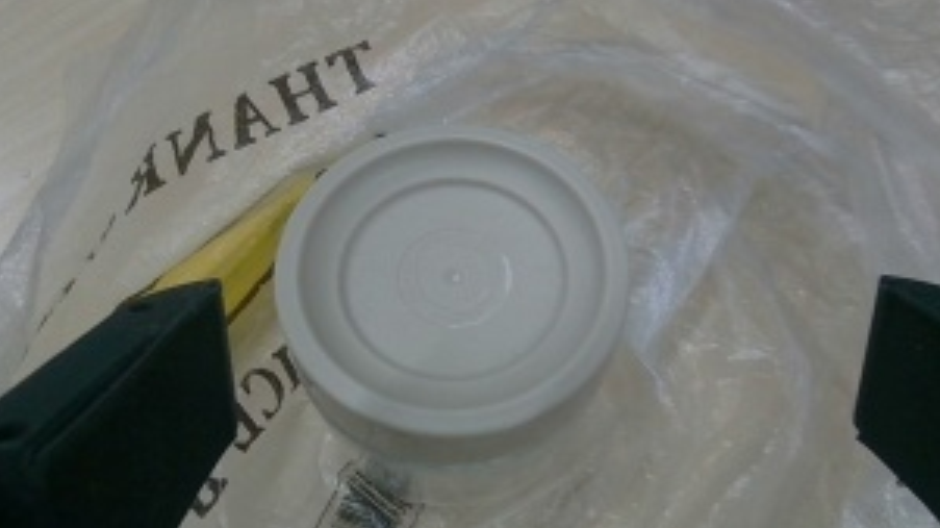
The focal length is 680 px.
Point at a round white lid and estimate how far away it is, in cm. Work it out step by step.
Location: (451, 276)
Edges: (278, 303), (627, 273)
Span in pixels = sqrt((627 - 278)^2 + (303 - 273)^2) = 350 px
Physical span: about 7.5 cm
Distance from the camera = focal length * physical span / span in pixels = 680 * 7.5 / 350 = 14.6 cm
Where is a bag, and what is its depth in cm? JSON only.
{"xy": [791, 92], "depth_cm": 21.6}
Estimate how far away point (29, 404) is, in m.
0.06
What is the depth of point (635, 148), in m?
0.26
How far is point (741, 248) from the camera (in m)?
0.23
